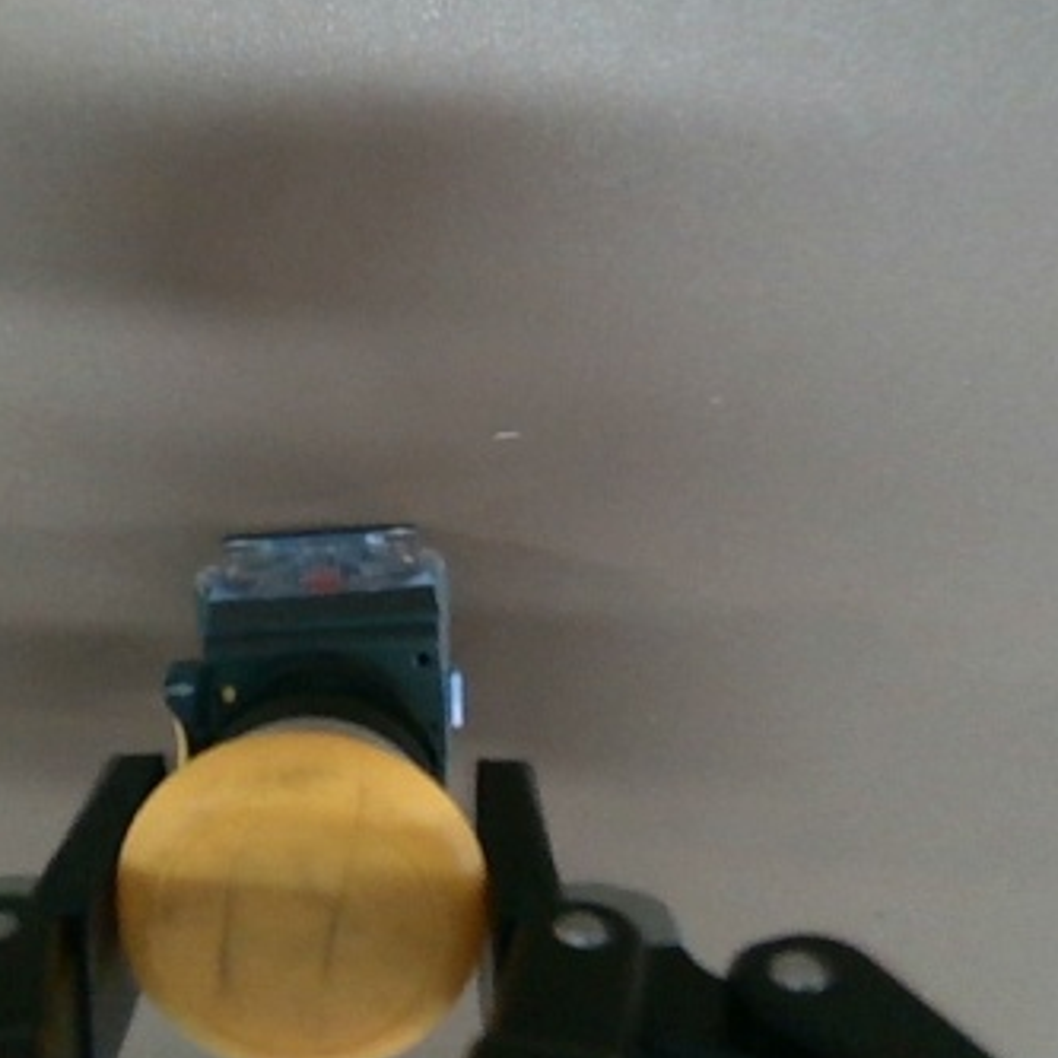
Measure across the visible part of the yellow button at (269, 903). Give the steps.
Physical size ≈ 3.7 cm
Opposite edges: (119, 903), (484, 903)
Apparent size = 484 − 119 = 365 px
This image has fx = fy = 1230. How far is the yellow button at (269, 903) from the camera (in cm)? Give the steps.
Distance from the camera = focal length × physical size / apparent size = 1230 × 3.7 / 365 = 12.5 cm
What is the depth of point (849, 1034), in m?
0.100
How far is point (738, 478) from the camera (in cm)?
19.9
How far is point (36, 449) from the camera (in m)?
0.195
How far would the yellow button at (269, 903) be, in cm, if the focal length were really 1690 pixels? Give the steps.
Distance from the camera = focal length × physical size / apparent size = 1690 × 3.7 / 365 = 17.1 cm
